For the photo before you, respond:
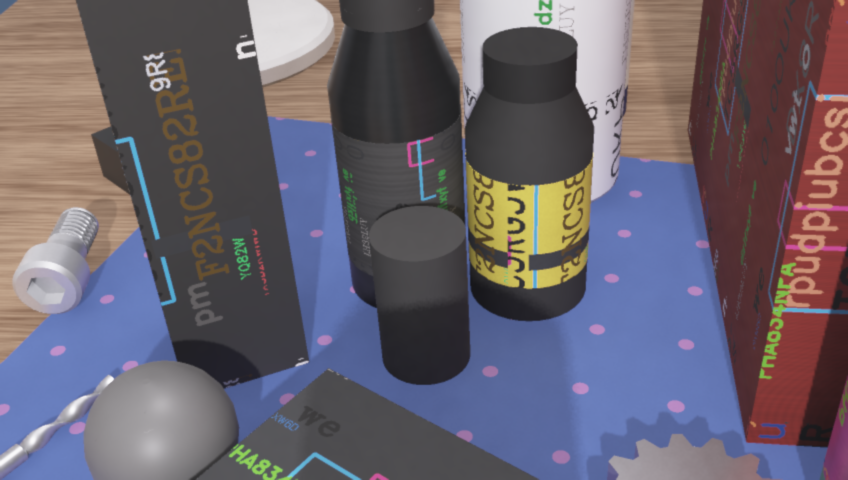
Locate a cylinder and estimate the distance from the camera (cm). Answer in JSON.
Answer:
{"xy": [421, 293], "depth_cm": 28.7}

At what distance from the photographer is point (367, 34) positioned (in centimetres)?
28.9

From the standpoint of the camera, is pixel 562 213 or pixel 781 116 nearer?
pixel 781 116

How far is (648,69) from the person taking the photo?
497 millimetres

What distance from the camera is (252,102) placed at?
262mm

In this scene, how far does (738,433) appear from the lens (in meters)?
0.284

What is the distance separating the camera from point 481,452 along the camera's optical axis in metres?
0.246

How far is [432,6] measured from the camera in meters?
0.292

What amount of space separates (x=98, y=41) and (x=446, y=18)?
0.357 meters

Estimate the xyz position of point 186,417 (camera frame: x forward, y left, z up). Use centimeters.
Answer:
(25.1, 6.4, -4.8)

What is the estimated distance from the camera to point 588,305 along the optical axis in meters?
0.338

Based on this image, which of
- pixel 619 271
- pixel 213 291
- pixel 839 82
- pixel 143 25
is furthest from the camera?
pixel 619 271

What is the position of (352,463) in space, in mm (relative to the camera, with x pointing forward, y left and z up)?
(245, 19, -59)

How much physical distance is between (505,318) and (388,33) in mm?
111

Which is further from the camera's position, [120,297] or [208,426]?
[120,297]

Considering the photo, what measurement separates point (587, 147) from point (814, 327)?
0.296ft

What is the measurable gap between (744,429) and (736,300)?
0.043 m

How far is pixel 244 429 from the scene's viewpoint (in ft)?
0.975
